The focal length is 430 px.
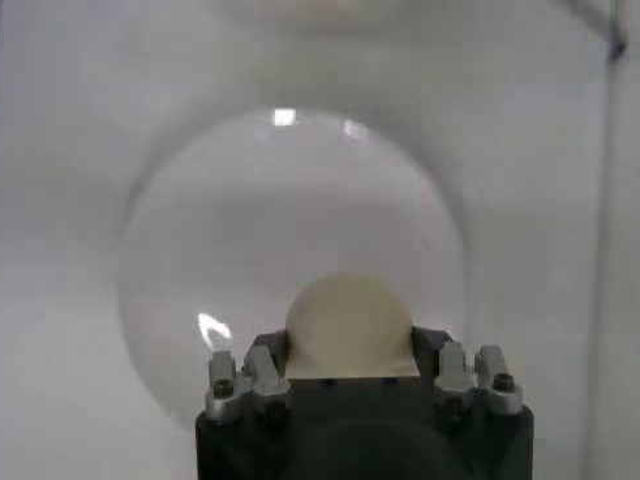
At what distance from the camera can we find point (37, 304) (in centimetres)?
39.9

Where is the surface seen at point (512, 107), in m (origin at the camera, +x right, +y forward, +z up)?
(0.189, 0.411, 0.129)

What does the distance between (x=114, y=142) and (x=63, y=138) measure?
4.6 cm

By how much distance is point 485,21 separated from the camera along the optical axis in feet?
1.357

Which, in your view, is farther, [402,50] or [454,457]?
[402,50]

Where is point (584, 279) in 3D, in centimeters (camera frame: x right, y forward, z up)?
(26.0, 40.6, -3.9)

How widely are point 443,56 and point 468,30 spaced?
36 millimetres

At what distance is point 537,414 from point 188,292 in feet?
1.155

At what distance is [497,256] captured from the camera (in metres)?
0.406

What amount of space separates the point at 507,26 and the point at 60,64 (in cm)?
42.5

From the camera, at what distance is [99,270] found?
1.318 feet

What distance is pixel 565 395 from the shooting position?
40.2 centimetres

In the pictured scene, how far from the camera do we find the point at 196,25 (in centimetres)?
40.9

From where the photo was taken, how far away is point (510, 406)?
14.0cm

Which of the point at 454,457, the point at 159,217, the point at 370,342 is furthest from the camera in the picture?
the point at 159,217

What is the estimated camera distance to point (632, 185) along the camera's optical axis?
0.400 m

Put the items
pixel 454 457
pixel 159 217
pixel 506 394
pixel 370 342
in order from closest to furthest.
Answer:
pixel 454 457 < pixel 506 394 < pixel 370 342 < pixel 159 217

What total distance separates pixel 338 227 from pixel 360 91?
132 millimetres

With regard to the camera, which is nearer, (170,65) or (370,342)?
(370,342)

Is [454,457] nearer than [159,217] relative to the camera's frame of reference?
Yes

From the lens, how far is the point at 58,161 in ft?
1.326

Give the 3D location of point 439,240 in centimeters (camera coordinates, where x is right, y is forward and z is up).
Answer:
(11.1, 39.3, -0.1)

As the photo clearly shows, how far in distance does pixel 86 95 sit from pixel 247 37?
158 millimetres
